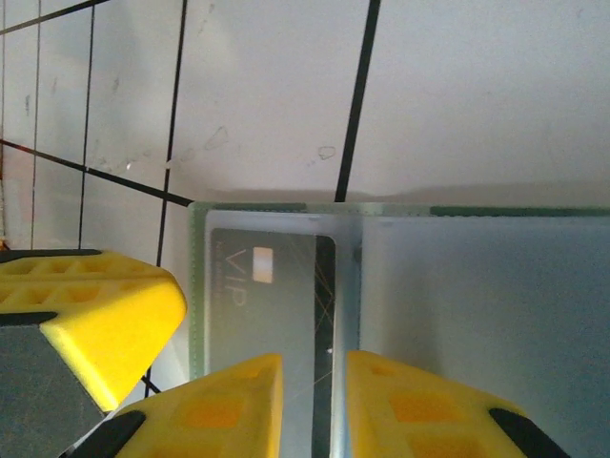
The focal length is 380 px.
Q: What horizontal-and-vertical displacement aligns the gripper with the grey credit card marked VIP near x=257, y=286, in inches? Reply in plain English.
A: Move the gripper 0.7 inches to the left and 0.1 inches up.
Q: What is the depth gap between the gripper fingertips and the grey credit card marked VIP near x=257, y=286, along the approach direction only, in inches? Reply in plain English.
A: 1.3 inches more.
